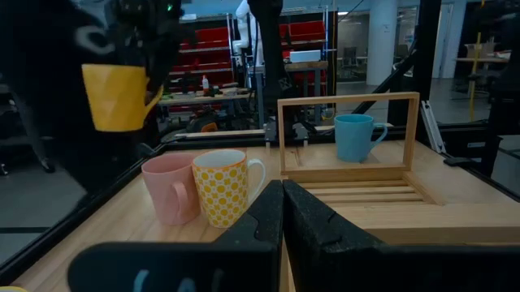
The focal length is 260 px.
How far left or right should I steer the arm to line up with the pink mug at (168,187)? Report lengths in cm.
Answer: left 15.1 cm
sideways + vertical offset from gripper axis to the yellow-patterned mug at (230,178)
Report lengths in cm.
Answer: left 5.6 cm, then down 11.3 cm
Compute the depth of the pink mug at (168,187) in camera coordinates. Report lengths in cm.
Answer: 39.5 cm
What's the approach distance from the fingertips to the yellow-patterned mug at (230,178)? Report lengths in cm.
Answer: 24.2 cm
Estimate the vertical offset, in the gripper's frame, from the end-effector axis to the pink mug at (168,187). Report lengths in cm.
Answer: down 13.5 cm
